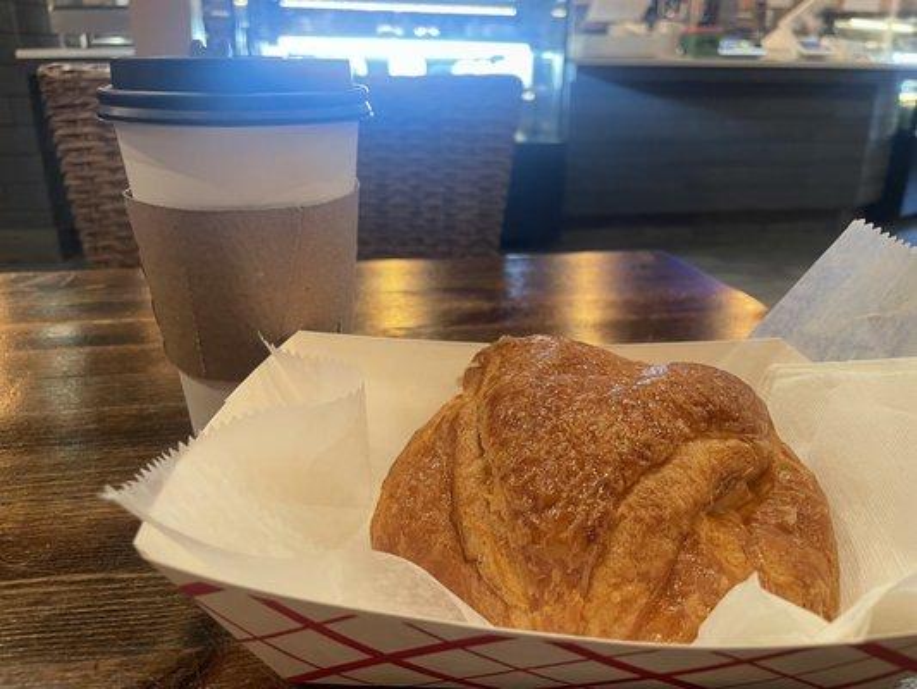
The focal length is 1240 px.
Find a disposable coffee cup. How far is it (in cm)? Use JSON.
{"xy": [240, 192], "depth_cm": 41.2}
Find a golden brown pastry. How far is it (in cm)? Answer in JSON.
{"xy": [606, 495], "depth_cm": 34.2}
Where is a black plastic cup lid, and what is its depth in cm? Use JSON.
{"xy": [233, 92], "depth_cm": 39.3}
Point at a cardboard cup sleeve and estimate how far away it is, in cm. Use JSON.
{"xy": [245, 279], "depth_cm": 42.1}
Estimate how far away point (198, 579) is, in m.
0.310
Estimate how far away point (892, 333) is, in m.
0.448
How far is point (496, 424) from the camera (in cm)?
36.7
